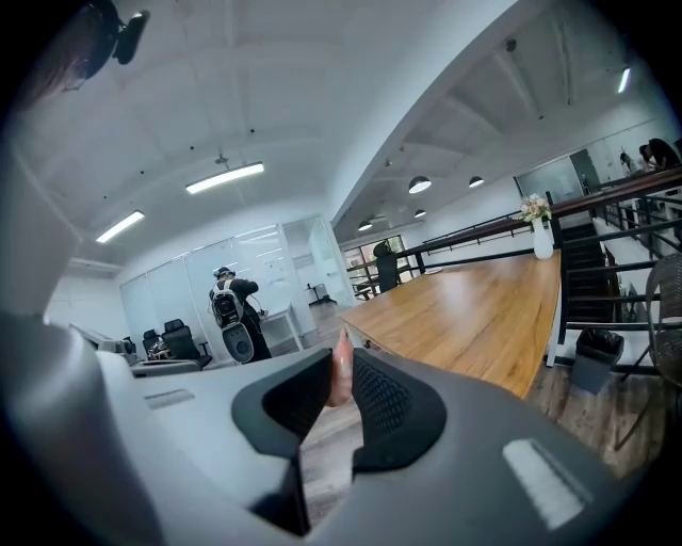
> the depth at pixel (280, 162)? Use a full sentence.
Judging by eye, pixel (280, 162) is 2.83 m from the camera.
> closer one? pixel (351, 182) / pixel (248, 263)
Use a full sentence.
Weighing pixel (351, 182) against pixel (248, 263) for camera distance, the nearer is pixel (351, 182).
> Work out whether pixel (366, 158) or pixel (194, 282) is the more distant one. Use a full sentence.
Given pixel (366, 158) and pixel (194, 282), the farther one from the lens is pixel (194, 282).
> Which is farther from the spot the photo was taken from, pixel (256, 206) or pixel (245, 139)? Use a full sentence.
Of the two, pixel (256, 206) and pixel (245, 139), the farther is pixel (256, 206).
